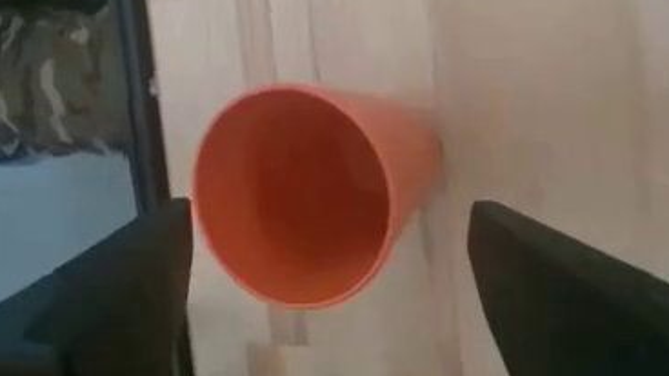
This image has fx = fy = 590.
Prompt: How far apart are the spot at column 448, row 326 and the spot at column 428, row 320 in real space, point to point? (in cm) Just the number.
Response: 1.1

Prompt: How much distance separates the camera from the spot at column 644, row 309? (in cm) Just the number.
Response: 7.0

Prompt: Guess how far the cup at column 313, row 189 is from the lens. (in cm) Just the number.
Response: 30.7

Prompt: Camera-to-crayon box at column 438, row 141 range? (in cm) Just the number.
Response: no crayon box visible

